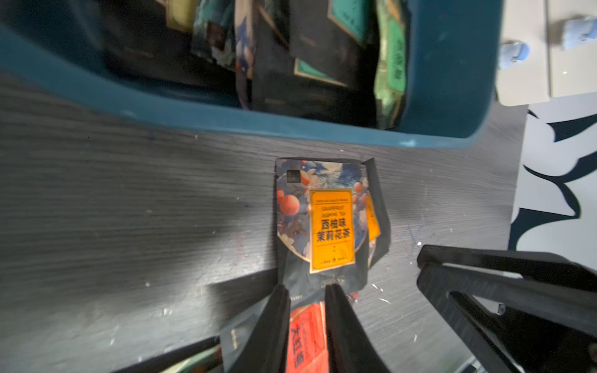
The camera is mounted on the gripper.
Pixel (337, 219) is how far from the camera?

About 14 cm.

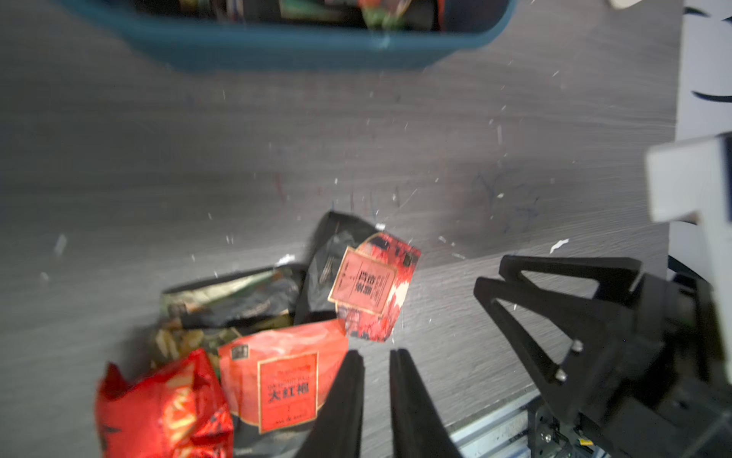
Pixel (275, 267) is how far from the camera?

About 18 cm.

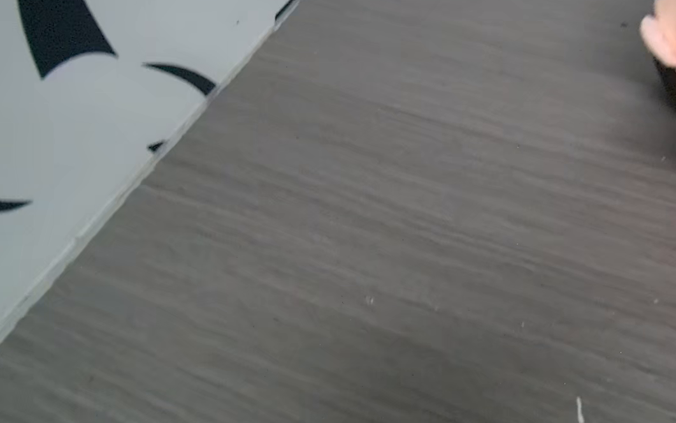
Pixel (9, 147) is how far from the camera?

About 28 cm.

